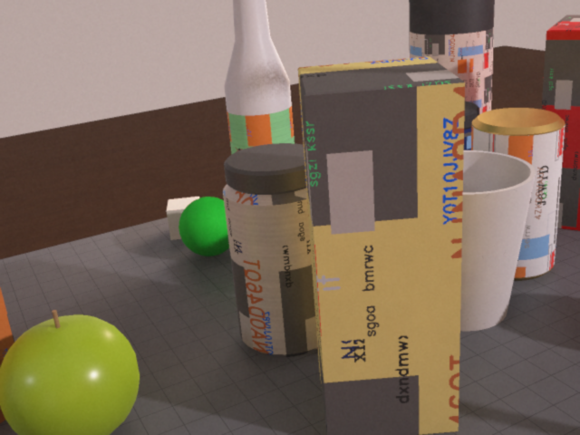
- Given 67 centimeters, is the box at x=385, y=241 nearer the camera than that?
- Yes.
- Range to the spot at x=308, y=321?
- The depth of the spot at x=308, y=321 is 44.8 centimeters.
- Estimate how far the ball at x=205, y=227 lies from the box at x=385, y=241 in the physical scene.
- Between the box at x=385, y=241 and the ball at x=205, y=227, the distance is 27.9 centimeters.
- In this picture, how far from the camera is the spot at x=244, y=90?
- From where the picture was taken, the spot at x=244, y=90 is about 60.6 centimeters away.
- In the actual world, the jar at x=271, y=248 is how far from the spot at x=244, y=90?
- The spot at x=244, y=90 lies at a distance from the jar at x=271, y=248 of about 22.5 centimeters.
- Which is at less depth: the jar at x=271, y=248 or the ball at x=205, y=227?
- In this photo, of the jar at x=271, y=248 and the ball at x=205, y=227, the one closer to the camera is the jar.
